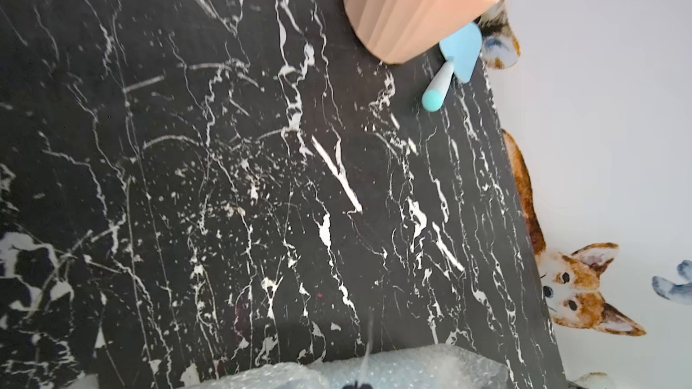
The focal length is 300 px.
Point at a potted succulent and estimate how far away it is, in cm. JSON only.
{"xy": [407, 7], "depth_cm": 27.8}
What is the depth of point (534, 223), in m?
0.57
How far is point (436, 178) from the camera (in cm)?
37.9
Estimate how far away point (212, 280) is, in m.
0.21
